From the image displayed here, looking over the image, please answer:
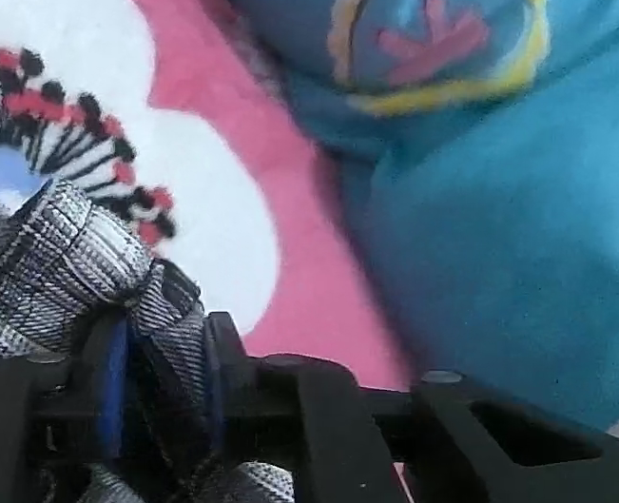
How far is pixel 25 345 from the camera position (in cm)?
13.6

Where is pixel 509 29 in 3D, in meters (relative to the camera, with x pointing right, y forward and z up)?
(0.098, 0.320, 0.101)

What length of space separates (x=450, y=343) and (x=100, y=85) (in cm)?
20.7

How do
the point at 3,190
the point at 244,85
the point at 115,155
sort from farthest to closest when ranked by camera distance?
the point at 244,85
the point at 115,155
the point at 3,190

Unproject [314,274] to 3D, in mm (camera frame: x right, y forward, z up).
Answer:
(2, 330, -10)

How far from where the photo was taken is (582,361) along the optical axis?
1.046ft

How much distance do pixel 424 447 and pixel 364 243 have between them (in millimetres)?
271

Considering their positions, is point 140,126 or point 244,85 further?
point 244,85

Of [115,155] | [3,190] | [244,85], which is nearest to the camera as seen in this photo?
[3,190]

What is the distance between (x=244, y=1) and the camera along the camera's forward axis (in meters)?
0.349

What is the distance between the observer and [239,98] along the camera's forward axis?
33.5 cm

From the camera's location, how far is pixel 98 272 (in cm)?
14.0

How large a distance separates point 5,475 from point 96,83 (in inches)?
8.39

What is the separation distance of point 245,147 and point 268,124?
2.9 cm

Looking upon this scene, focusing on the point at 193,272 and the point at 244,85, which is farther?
the point at 244,85

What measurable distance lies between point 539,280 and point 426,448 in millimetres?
247

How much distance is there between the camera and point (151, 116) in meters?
0.277

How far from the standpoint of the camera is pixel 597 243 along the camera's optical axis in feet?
1.036

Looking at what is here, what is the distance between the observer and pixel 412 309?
0.358 meters

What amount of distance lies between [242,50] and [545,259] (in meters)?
0.183

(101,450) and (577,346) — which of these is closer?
(101,450)

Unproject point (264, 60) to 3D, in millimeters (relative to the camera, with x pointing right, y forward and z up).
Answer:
(-22, 367, 101)

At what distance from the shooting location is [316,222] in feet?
1.143
